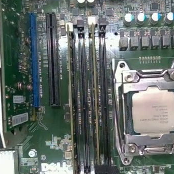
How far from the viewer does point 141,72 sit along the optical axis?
19.6 cm

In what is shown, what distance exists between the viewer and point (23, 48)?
0.559ft

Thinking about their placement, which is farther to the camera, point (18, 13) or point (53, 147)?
point (53, 147)

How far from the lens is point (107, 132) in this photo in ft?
0.642

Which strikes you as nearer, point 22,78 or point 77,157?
point 22,78

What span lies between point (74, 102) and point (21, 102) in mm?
55

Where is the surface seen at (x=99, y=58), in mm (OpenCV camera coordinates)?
(12, -28, 202)

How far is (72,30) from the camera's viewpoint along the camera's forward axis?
0.185 m

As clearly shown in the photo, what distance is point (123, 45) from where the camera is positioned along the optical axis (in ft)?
0.642

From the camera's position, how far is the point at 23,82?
0.543 feet

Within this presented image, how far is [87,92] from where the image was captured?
19.9 centimetres

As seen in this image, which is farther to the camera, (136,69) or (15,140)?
(136,69)

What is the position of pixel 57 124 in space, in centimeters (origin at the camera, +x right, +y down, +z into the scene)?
(-2.9, 3.7, 19.9)

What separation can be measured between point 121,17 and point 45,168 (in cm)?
16.9

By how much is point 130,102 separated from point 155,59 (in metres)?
0.049

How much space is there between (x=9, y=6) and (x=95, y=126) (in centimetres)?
12.5

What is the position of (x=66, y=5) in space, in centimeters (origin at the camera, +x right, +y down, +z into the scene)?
(-2.0, -8.1, 20.6)

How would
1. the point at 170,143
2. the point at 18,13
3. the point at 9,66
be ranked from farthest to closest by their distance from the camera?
the point at 170,143 → the point at 18,13 → the point at 9,66

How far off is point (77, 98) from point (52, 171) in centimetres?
7.7

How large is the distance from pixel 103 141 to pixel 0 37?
127mm

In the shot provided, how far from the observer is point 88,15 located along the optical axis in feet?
0.671

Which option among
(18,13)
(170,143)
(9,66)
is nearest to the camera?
(9,66)

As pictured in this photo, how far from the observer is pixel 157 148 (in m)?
0.191
